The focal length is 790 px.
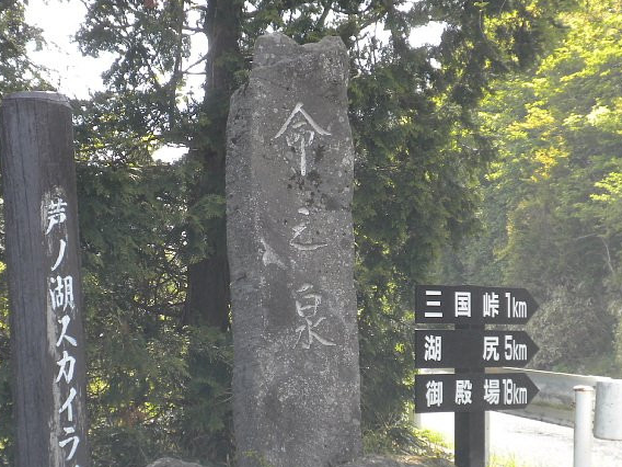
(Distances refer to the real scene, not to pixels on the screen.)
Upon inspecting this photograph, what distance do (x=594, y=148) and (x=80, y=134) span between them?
2016cm

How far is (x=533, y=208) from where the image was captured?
25236mm

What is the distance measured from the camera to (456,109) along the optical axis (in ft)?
28.7

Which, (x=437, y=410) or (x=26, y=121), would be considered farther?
(x=437, y=410)

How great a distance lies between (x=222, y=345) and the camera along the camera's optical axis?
25.6 feet

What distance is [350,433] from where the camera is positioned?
20.2 feet

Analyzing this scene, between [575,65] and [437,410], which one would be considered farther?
[575,65]

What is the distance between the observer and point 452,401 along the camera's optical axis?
6382 mm

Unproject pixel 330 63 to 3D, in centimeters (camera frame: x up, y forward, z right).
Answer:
(140, 652, 16)

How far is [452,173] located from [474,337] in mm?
2974

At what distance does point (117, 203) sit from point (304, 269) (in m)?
2.00

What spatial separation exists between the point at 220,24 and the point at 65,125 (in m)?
4.14

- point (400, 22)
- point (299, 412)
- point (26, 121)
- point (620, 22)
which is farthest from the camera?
point (620, 22)

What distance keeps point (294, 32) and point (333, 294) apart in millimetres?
2908

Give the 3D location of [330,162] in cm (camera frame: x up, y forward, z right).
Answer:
(57, 641, 16)

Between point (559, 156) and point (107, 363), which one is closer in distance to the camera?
point (107, 363)

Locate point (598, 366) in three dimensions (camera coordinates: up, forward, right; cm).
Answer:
(-384, 2278, 830)

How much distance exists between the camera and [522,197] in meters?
26.0

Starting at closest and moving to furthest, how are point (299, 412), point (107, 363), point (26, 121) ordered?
point (26, 121) → point (299, 412) → point (107, 363)

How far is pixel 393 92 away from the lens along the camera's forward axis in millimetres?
8339

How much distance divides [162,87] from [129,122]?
0.73 m

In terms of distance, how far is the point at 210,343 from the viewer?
7.72 metres

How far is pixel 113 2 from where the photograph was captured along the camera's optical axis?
885cm
